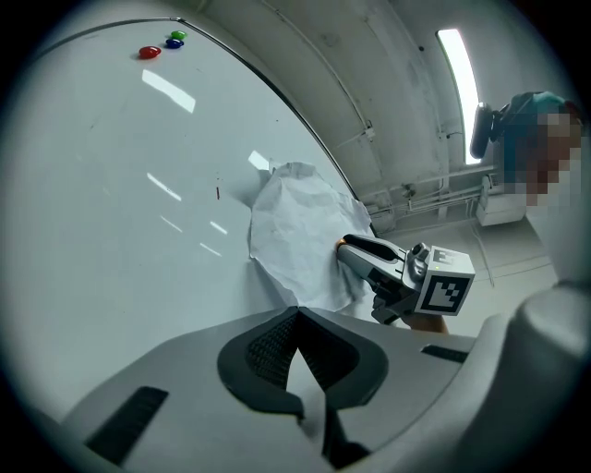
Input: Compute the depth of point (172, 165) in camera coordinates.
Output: Looking through the camera, point (172, 165) is about 0.079 m away.
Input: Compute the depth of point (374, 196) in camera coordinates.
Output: Looking through the camera, point (374, 196) is about 1.748 m away.
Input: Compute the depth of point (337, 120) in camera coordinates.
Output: Looking through the camera, point (337, 120) is about 1.158 m away.
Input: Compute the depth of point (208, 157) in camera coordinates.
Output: Looking through the camera, point (208, 157) is about 0.101 m away.
